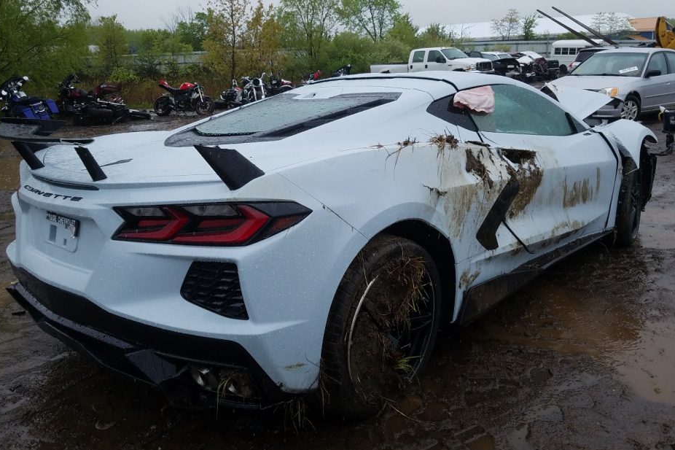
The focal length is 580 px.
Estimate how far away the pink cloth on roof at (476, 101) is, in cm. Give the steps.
Endpoints: (452, 99), (495, 100)
Real size ≈ 23.0 cm
Apparent size = sqrt((495 - 452)^2 + (100 - 99)^2) = 43 px
Distance from the camera = focal length * real size / apparent size = 580 * 23.0 / 43 = 310.2 cm
